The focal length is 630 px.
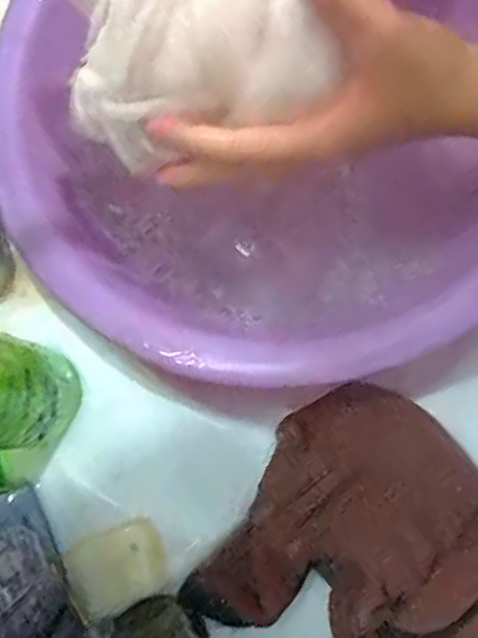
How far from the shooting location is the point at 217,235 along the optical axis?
1.310ft

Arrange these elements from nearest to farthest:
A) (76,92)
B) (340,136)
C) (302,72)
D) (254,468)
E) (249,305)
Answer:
(302,72) → (340,136) → (76,92) → (254,468) → (249,305)

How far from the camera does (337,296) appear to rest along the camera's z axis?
37.6cm

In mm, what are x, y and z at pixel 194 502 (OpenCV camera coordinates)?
(-24, 99, 345)

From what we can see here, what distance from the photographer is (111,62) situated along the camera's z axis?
0.905 ft

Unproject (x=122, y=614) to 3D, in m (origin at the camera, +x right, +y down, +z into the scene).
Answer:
(-0.058, 0.146, 0.319)

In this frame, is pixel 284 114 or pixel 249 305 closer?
pixel 284 114

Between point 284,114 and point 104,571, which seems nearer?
point 284,114

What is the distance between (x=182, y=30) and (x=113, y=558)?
0.25 metres

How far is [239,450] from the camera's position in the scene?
1.150 ft

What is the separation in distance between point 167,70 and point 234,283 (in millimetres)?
157

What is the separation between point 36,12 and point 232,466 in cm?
30.3

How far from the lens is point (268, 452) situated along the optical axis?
1.121 feet

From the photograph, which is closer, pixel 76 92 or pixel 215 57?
pixel 215 57

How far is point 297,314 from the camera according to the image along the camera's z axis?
1.239 feet

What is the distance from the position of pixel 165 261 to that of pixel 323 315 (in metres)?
0.10

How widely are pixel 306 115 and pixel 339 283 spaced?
5.41 inches

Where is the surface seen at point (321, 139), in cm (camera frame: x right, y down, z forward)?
(3.6, -7.9, 27.3)

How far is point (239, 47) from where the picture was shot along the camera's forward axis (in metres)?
0.25

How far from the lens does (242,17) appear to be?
0.24 m

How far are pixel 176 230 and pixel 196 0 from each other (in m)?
0.17

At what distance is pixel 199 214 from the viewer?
40.1 centimetres

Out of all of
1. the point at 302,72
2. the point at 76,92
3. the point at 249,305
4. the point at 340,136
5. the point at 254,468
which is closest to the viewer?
the point at 302,72
